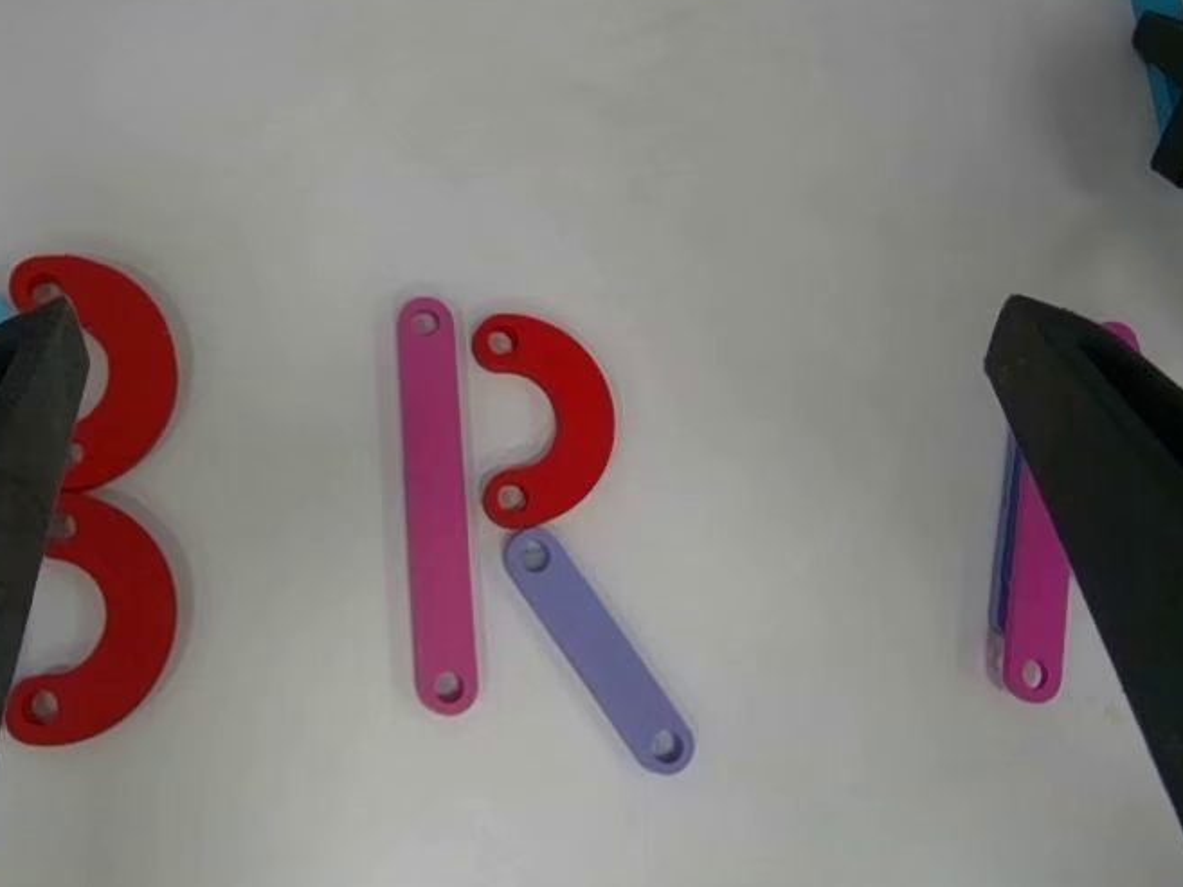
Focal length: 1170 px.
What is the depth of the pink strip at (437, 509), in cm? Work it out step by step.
Real span ≈ 13.0 cm
Edges: (427, 297), (447, 714)
Span in pixels = sqrt((447 - 427)^2 + (714 - 297)^2) = 417 px
Depth = focal length * real span / span in pixels = 1170 * 13.0 / 417 = 36.5 cm
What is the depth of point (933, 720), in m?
0.379
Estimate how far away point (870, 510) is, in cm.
39.2
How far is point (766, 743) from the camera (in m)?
0.368
